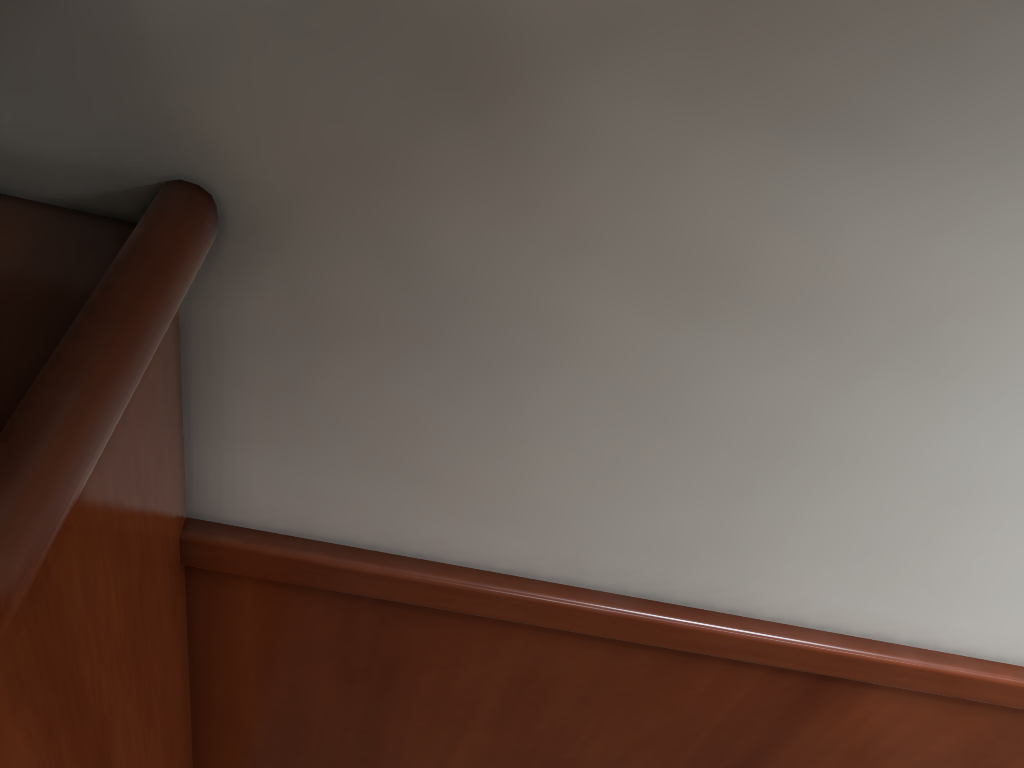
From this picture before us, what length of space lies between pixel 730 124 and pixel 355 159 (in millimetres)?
174

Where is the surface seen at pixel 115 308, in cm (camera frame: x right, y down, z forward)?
(-16.1, -3.1, 35.1)

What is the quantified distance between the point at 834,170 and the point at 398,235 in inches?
8.34

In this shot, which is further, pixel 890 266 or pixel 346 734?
pixel 346 734

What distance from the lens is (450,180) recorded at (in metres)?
0.415

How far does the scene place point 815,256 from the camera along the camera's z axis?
43.5 centimetres

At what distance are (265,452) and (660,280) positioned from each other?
277 mm

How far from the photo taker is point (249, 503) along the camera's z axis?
1.951 ft

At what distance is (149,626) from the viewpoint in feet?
1.854

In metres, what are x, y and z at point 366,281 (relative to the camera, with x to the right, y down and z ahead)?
(-0.077, -0.054, 0.459)

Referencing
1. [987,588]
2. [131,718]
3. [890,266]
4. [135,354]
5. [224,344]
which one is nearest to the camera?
[135,354]

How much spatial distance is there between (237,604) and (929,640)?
1.760ft

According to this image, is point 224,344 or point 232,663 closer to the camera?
point 224,344

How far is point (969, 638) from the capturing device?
66.7cm

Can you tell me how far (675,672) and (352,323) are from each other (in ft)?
1.367

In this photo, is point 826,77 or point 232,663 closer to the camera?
point 826,77

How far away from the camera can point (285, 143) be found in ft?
1.333

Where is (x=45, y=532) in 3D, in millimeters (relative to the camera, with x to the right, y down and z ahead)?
(-157, 50, 292)

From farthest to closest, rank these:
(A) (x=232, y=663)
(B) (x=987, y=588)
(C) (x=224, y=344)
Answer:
(A) (x=232, y=663)
(B) (x=987, y=588)
(C) (x=224, y=344)

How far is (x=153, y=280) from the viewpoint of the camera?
0.372 m

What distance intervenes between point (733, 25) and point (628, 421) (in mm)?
237

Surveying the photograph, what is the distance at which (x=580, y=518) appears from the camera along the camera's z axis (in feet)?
1.930

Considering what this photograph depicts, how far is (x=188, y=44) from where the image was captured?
0.376m
